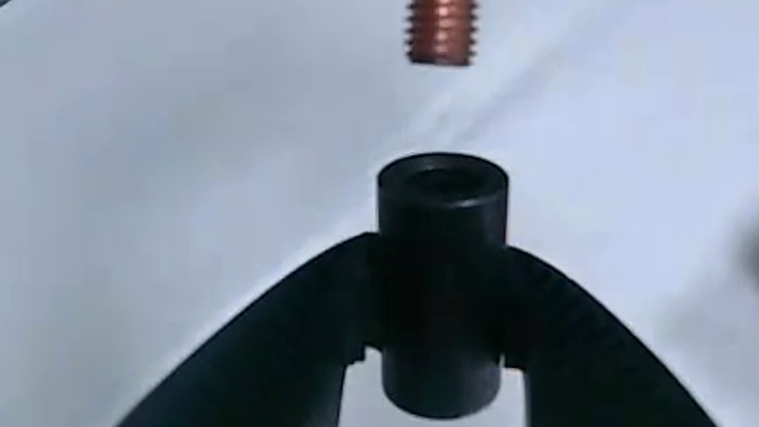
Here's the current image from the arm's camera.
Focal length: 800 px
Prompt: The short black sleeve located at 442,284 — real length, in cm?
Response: ~4.6 cm

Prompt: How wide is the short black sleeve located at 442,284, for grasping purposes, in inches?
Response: ~0.9 in

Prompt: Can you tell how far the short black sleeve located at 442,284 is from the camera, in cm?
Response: ~13.0 cm

